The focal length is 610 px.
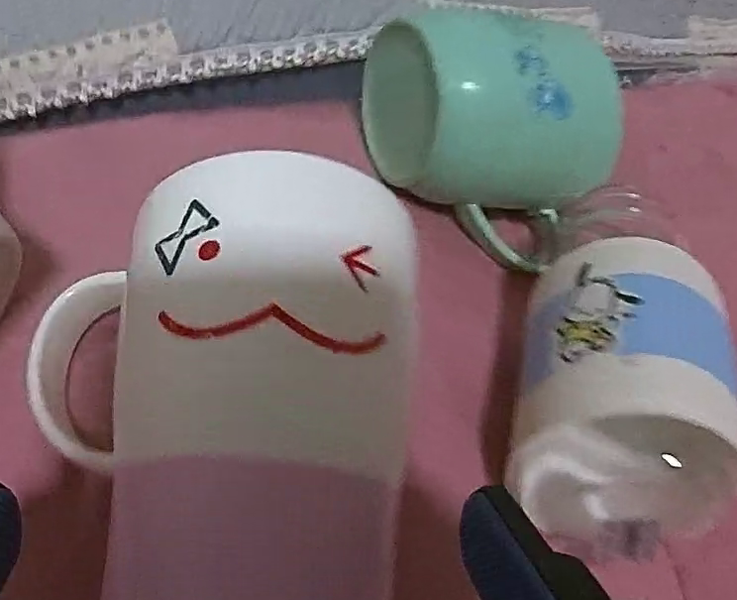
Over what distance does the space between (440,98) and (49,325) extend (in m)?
0.15

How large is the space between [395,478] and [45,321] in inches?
4.47

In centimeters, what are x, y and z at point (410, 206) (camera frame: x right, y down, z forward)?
(1.9, -4.0, 26.1)

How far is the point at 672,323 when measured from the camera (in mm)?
170

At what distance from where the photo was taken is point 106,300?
0.587 feet

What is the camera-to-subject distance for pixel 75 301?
0.17 m

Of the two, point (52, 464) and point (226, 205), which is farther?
point (52, 464)

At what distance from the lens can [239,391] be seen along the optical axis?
0.363 ft

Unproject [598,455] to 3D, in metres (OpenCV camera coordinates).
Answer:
(0.069, 0.043, 0.165)

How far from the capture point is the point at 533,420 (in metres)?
0.17

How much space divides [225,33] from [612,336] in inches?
8.98

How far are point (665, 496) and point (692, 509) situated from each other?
0.02 meters

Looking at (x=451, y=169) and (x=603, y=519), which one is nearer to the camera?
(x=603, y=519)

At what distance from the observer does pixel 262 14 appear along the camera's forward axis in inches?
11.36

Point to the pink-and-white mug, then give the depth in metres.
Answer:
(259, 415), 0.109 metres

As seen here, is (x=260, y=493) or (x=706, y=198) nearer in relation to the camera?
(x=260, y=493)

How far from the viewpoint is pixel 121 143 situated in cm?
23.5

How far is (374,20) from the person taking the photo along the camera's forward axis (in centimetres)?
32.1
